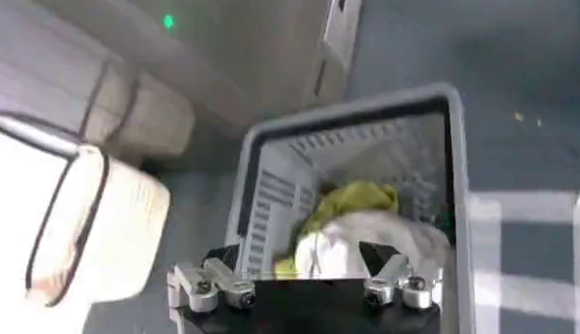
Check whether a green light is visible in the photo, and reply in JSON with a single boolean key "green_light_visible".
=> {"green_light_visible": true}
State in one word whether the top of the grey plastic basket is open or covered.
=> open
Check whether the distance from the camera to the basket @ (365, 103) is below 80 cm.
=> yes
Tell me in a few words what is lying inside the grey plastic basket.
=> white and yellow-green cloth
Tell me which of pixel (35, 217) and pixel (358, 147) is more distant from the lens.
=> pixel (35, 217)
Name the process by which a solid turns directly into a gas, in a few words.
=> sublimation
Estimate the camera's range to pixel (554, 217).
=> 35.1 cm
